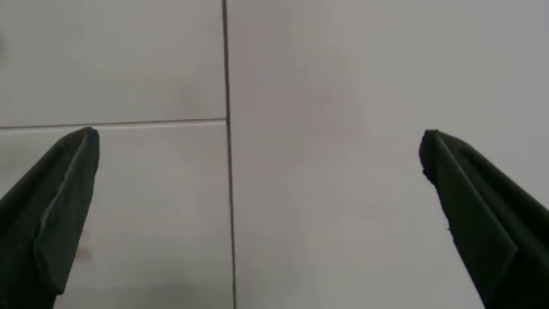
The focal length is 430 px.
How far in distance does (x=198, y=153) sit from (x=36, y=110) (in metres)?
0.10

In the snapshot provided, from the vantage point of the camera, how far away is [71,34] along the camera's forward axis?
0.21 meters

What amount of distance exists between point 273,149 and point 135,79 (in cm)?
10.4

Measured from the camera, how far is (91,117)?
253mm

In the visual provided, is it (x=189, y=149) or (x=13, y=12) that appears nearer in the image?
(x=13, y=12)

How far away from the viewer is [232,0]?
0.21m

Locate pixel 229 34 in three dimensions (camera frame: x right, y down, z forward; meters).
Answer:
(-0.024, -0.064, 0.226)

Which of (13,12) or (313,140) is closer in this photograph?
(13,12)

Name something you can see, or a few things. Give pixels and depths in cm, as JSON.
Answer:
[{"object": "drawer fronts", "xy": [9, 73], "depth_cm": 22.4}]

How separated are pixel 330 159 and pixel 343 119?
0.04 meters

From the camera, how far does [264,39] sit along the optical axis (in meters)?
0.23

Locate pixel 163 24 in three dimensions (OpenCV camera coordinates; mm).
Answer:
(-58, -68, 217)

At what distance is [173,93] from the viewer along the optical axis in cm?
24.9

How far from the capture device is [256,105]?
0.26 meters

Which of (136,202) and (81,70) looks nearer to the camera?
(81,70)

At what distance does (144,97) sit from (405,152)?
0.601 feet

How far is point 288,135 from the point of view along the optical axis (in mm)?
286

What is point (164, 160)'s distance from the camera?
0.29m
